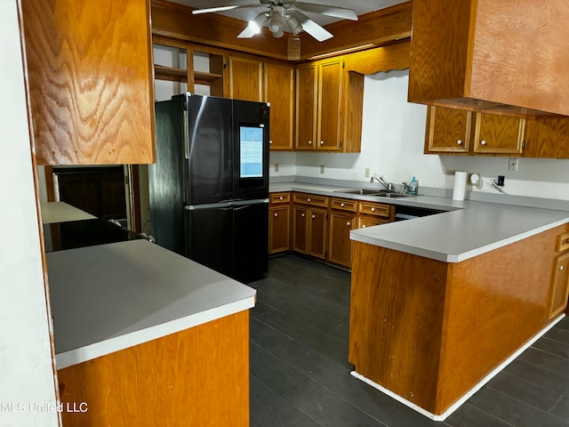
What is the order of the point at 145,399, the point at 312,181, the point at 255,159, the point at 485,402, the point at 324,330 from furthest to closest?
the point at 312,181 > the point at 255,159 > the point at 324,330 > the point at 485,402 > the point at 145,399

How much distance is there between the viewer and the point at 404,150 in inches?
164

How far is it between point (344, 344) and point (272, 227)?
2.11 metres

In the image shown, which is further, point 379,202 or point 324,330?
point 379,202

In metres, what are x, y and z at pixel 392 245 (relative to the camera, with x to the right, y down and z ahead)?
(0.55, 0.16, 1.97)

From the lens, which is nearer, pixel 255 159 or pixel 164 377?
pixel 164 377

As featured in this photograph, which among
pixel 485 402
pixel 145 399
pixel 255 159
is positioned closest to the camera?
pixel 145 399

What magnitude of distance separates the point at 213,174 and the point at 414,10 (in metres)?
2.19

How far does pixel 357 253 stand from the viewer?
217 centimetres

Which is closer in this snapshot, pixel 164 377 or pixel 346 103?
pixel 164 377

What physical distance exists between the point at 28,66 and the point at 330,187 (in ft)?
13.6

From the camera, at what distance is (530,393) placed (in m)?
2.14

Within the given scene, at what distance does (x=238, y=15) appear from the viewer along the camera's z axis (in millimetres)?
3936

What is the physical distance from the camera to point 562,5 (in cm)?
193

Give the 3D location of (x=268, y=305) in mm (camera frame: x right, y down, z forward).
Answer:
(-130, 770, 3258)

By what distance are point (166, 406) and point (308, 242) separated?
11.7 feet

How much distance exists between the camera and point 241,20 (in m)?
4.07

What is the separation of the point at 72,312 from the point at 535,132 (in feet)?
10.5

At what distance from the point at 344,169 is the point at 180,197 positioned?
2201 mm

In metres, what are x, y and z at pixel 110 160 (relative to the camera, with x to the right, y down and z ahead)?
(-0.38, -0.12, 0.85)

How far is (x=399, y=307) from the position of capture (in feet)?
6.61

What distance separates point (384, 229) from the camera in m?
2.23

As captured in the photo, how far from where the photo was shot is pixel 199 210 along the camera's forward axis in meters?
3.35
